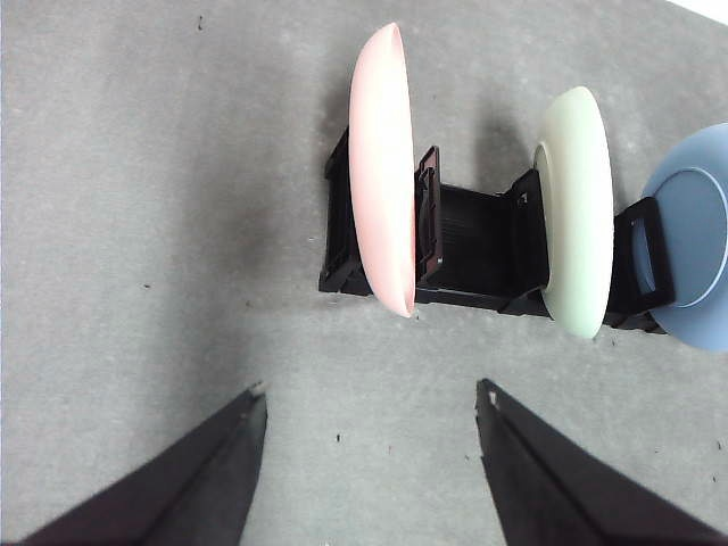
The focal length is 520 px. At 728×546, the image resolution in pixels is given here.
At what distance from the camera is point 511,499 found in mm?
98

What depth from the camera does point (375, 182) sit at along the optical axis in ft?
0.932

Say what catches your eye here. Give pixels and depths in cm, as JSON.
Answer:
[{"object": "rack", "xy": [466, 243], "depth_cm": 48.2}, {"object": "pink plate", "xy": [383, 171], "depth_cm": 28.3}]

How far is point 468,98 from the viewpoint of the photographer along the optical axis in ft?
1.820

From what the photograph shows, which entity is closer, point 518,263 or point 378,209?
point 378,209

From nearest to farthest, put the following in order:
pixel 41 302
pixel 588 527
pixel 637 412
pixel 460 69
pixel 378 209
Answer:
pixel 588 527 < pixel 378 209 < pixel 41 302 < pixel 637 412 < pixel 460 69

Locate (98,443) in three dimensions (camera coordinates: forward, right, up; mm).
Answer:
(339, -179, -110)

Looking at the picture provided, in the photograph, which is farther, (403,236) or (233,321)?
(233,321)

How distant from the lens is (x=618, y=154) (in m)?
0.611

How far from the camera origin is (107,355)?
35.7 cm

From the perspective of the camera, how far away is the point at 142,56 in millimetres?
438

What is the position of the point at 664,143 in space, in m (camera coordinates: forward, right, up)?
(0.647, 0.364, 0.162)

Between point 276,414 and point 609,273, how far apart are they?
0.831ft

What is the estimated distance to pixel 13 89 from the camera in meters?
0.392

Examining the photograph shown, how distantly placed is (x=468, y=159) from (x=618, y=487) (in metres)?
0.479

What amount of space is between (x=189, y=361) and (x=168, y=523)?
0.317 meters

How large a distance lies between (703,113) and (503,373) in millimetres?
508

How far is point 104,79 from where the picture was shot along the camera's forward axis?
42.0 cm
